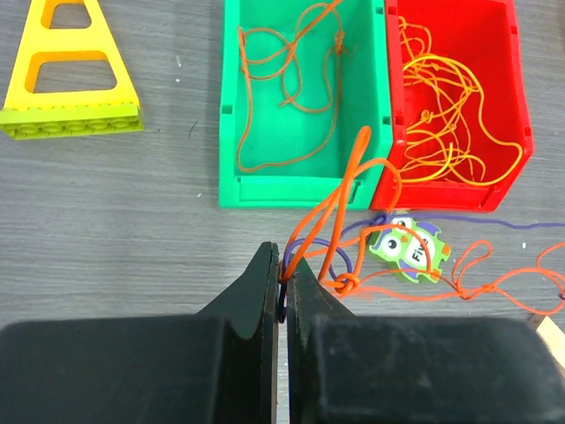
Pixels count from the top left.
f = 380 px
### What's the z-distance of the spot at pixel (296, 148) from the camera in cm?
That's 33.7 cm.

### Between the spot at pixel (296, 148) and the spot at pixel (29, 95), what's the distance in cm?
Close to 20.9 cm.

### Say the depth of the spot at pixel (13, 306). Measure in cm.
27.7 cm, roughly.

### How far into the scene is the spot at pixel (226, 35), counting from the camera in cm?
The camera is 25.8 cm from the spot at pixel (226, 35).

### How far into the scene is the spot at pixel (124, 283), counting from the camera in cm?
It's about 29.4 cm away.

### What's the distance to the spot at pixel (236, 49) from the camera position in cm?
It's about 25.7 cm away.

